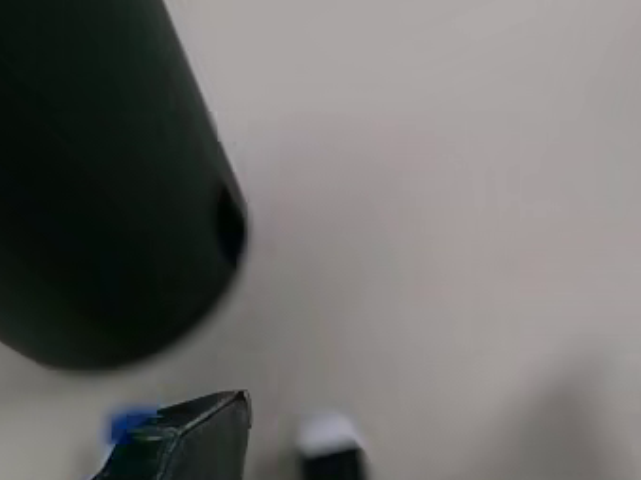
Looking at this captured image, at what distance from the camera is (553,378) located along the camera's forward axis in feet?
0.440

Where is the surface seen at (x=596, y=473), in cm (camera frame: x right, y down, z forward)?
(4.8, 4.1, 12.3)

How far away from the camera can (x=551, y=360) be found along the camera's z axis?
0.447ft

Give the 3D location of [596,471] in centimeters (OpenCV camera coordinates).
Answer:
(4.8, 4.0, 12.3)

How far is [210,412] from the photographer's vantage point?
89 millimetres

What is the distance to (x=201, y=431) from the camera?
0.082m

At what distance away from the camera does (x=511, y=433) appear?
5.11 inches

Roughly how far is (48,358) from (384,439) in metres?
0.069

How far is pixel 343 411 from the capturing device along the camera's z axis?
13.8cm

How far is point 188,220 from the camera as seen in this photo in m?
0.141

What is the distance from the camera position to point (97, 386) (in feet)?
0.503

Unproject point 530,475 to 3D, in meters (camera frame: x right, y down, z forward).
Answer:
(0.037, 0.041, 0.125)

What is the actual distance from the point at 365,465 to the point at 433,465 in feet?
0.040

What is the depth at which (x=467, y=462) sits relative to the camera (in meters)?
0.128

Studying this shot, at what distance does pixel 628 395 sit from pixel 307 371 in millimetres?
61
